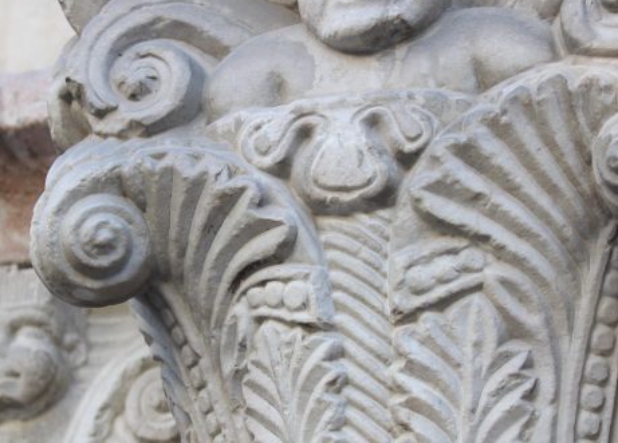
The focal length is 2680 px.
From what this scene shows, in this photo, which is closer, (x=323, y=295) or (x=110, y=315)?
(x=323, y=295)

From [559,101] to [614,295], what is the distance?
18 cm

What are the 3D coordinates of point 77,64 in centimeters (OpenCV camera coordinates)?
(-22, -15, 257)

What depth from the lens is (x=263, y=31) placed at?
8.56ft

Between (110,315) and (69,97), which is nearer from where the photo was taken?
(69,97)

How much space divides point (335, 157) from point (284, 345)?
17cm

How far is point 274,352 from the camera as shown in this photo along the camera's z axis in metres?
2.38

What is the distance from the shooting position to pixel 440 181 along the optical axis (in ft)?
7.76

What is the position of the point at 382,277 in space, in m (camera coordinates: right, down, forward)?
(0.07, 0.05, 2.37)

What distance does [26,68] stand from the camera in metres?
3.79

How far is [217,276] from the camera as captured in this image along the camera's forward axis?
2438mm

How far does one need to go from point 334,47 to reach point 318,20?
0.03m

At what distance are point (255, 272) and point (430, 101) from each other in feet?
0.72

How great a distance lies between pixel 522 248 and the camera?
7.70 feet

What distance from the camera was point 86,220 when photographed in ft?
7.99

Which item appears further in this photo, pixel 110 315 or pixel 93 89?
pixel 110 315

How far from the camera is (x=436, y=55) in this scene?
2.45m

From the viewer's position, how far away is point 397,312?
92.5 inches

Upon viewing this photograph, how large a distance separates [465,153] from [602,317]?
0.19 meters

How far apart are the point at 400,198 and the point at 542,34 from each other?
209mm

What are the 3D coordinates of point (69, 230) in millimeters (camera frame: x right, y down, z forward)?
(-218, 8, 2431)
